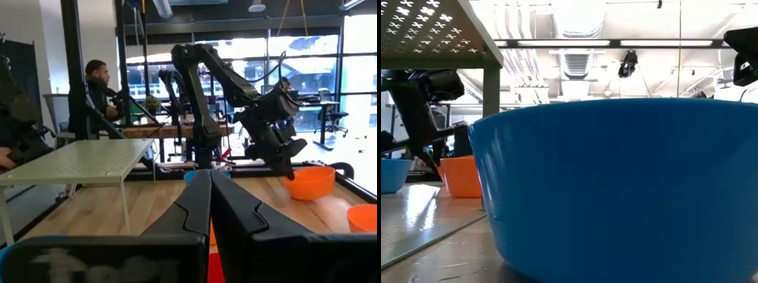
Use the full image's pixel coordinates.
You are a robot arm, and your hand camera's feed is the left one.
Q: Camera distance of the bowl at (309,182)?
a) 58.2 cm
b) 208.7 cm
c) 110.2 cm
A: a) 58.2 cm
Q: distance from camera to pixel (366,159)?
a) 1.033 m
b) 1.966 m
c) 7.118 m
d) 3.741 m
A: d) 3.741 m
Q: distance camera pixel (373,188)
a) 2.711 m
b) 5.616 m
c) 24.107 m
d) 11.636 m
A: a) 2.711 m
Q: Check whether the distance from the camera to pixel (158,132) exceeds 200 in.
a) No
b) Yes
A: a) No
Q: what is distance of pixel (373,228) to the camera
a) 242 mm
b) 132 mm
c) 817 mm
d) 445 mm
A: d) 445 mm
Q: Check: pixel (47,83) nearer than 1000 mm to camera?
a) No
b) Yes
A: a) No
